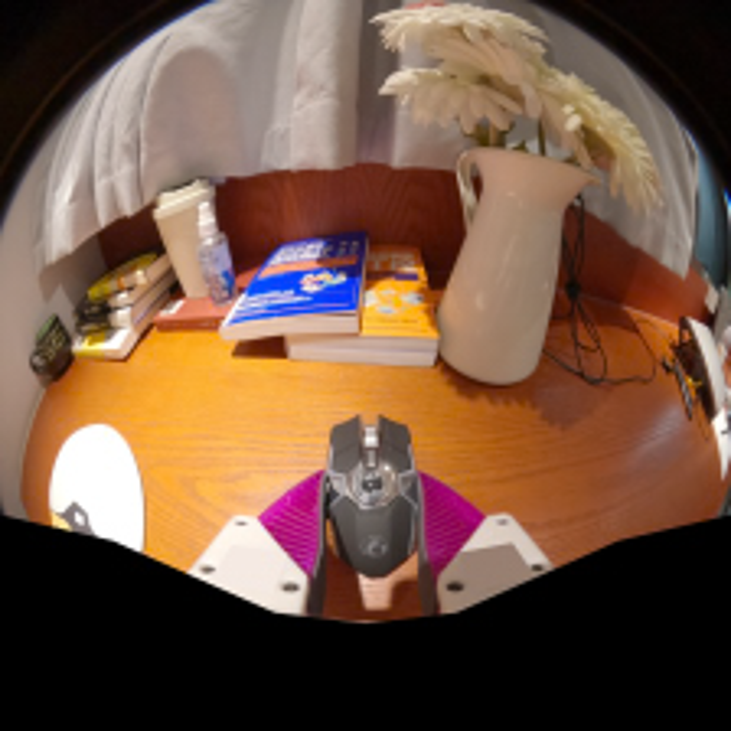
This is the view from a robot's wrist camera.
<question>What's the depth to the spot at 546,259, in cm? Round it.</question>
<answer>19 centimeters.</answer>
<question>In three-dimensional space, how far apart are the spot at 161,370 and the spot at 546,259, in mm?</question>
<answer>That's roughly 424 millimeters.</answer>
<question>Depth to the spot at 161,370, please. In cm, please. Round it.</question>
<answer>Around 29 centimeters.</answer>
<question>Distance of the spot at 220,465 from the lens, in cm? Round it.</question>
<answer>Around 21 centimeters.</answer>
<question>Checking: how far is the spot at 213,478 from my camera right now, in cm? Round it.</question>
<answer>Close to 20 centimeters.</answer>
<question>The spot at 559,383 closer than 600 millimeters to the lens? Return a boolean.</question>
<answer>True</answer>
